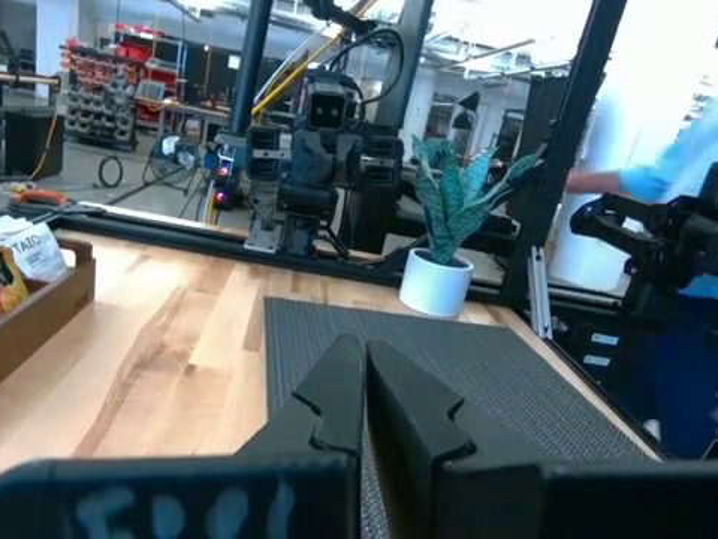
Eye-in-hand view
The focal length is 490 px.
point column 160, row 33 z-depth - 364.2cm.
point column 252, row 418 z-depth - 33.1cm.
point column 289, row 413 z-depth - 7.0cm.
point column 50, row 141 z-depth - 319.9cm.
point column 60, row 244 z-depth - 45.4cm.
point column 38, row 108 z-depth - 323.8cm.
